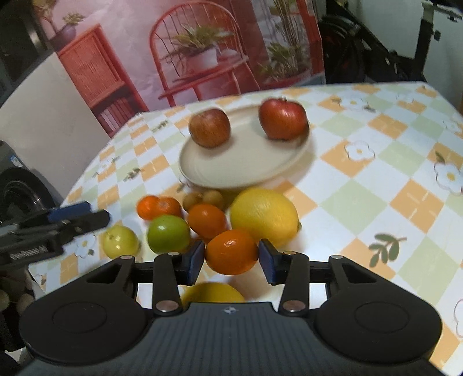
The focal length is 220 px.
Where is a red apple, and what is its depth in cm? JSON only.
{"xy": [283, 119], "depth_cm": 26.4}
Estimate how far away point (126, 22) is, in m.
0.572
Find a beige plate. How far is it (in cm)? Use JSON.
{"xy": [248, 159], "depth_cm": 29.6}
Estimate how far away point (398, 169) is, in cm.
20.3
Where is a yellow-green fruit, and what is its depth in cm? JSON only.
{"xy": [262, 212], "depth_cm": 17.5}
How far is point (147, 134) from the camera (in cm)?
50.0
